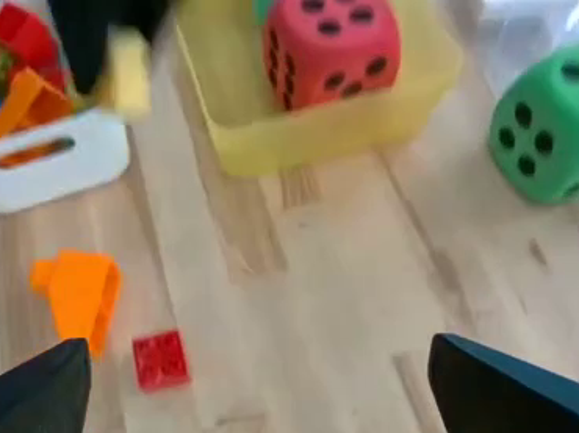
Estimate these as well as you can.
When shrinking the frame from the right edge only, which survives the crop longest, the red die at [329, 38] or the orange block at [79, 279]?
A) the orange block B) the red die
A) the orange block
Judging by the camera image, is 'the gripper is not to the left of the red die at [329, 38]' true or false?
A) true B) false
B) false
